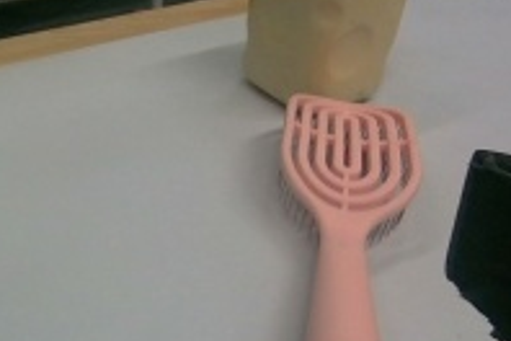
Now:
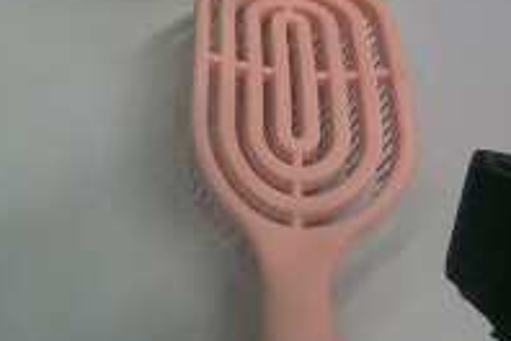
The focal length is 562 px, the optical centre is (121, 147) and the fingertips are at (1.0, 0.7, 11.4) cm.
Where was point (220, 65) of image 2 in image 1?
[301, 129]
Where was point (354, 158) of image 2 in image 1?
[382, 180]
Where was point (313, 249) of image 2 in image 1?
[354, 222]
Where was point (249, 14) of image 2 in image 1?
[321, 113]
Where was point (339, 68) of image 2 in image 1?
[375, 139]
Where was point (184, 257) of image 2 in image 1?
[271, 239]
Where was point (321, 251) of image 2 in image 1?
[359, 223]
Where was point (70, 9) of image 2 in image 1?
[204, 117]
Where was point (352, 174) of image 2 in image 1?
[380, 186]
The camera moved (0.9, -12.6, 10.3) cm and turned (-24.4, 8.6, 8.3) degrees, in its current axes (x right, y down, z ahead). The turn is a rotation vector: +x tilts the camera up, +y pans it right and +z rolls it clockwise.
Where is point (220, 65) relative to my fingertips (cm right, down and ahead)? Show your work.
Match in image 1: (301, 129)
Lens distortion: small
Without the rotation = (301, 129) rotated by (24.4, -8.6, -8.3) degrees = (203, -147)
Disparity in y = -147 - 65 = -212 px
Pixels from centre = -147 - 147 = -294 px
Depth = (focal length * move down - pixels from centre * move ahead) / disparity = (562 * (-12.6) - (-294) * 10.3) / (-212) = (-7081.2 - (-3028.2)) / (-212) = -4053 / (-212) = 19.1 cm
Right of the camera = (x - centre x) * depth / focal length = (220 - 121) * 19.1 / 562 = 3.4 cm
Down from the camera = (y - centre y) * depth / focal length = (65 - 147) * 19.1 / 562 = -2.8 cm
From the fingertips = (right, down, depth) - fingertips = (3.4, -2.8, 19.1) - (1.0, 0.7, 11.4) = (2.4, -3.5, 7.7) cm
Is that point where the fingertips would close? no
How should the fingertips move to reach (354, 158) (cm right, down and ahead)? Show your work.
Match in image 1: (382, 180)
Lens distortion: small
Without the rotation = (382, 180) rotated by (24.4, -8.6, -8.3) degrees = (285, -98)
Disparity in y = -98 - 158 = -256 px
Pixels from centre = -98 - 147 = -245 px
Depth = (focal length * move down - pixels from centre * move ahead) / disparity = (562 * (-12.6) - (-245) * 10.3) / (-256) = (-7081.2 - (-2523.5)) / (-256) = -4557.7 / (-256) = 17.8 cm
Right of the camera = (x - centre x) * depth / focal length = (354 - 121) * 17.8 / 562 = 7.4 cm
Down from the camera = (y - centre y) * depth / focal length = (158 - 147) * 17.8 / 562 = 0.3 cm
From the fingertips = (right, down, depth) - fingertips = (7.4, 0.3, 17.8) - (1.0, 0.7, 11.4) = (6.4, -0.4, 6.4) cm
Is that point where the fingertips would close? no
